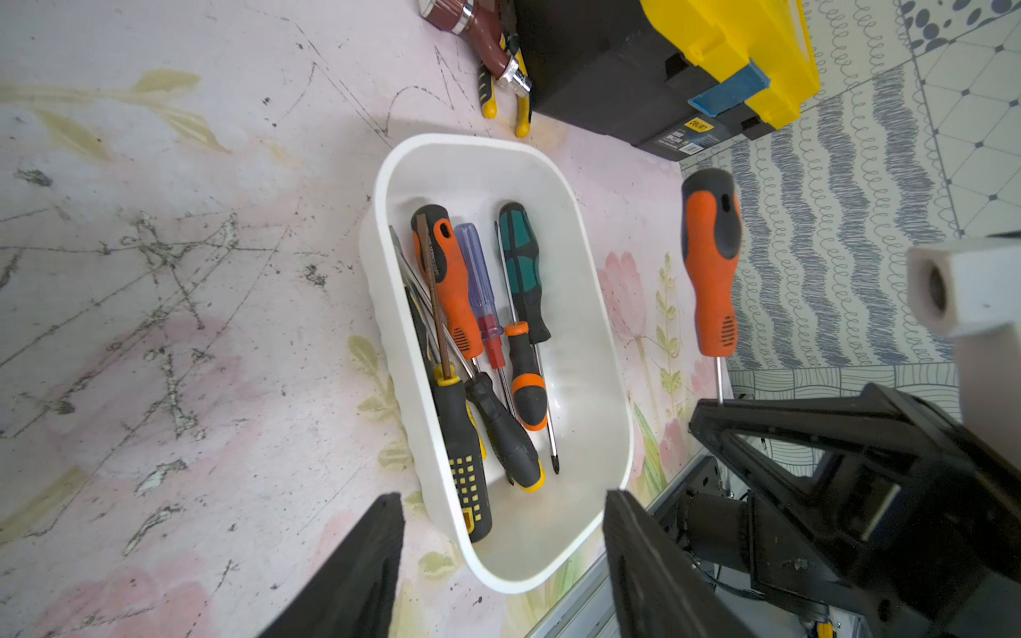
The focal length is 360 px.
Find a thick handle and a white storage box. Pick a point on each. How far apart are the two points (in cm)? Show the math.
Thick handle: at (508, 437), depth ≈ 24.7 cm
White storage box: at (462, 174), depth ≈ 25.6 cm
Gap across the image ≈ 17.6 cm
Depth gap = 25.6 - 24.7 = 0.9 cm
Total distance = √(gap across the image² + depth gap²) = √(17.6² + 0.9²) = 17.6 cm
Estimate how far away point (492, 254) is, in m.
0.298
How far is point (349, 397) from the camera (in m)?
0.216
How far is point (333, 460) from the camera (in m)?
0.205
